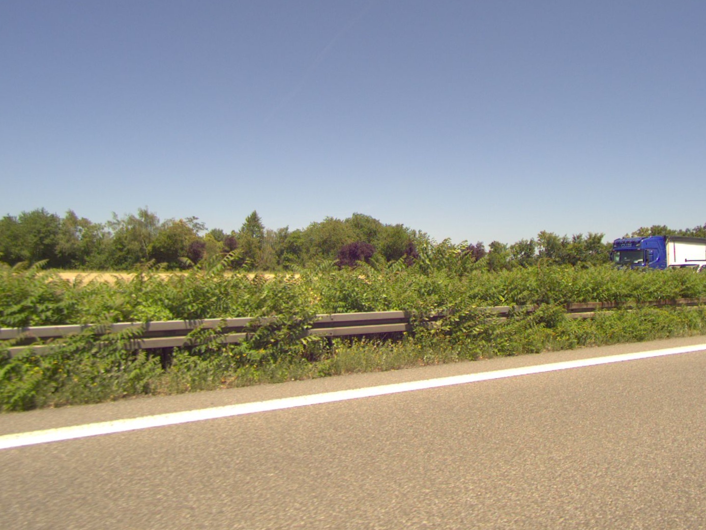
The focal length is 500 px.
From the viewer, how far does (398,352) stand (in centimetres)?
710

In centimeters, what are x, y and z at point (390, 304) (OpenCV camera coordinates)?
(57, 58, 758)

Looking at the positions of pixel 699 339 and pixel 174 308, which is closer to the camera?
pixel 174 308

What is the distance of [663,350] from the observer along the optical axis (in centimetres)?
815

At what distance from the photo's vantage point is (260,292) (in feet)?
21.8

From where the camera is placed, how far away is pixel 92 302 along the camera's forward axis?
576cm

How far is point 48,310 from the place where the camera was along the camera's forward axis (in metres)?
5.71

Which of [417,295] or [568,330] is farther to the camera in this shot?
[568,330]

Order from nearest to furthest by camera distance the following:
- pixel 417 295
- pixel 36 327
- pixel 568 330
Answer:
pixel 36 327
pixel 417 295
pixel 568 330

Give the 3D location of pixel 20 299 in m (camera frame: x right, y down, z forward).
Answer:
(-3.52, 0.35, 5.35)

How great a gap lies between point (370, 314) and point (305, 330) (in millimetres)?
998

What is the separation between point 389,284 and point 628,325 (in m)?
4.99

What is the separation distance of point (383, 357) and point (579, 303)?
16.1ft

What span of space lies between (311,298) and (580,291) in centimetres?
584

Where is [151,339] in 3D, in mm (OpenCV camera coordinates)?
(-2324, 829, 5832)

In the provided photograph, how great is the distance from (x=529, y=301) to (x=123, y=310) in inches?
250

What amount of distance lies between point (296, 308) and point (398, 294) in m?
1.71

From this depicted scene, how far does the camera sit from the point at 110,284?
7.50 meters

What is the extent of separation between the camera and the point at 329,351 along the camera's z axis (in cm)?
745

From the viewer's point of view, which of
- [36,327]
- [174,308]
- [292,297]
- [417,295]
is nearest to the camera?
[36,327]

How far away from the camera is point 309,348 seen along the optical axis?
6874 mm

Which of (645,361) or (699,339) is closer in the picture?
(645,361)

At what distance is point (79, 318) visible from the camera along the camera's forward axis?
6025 mm
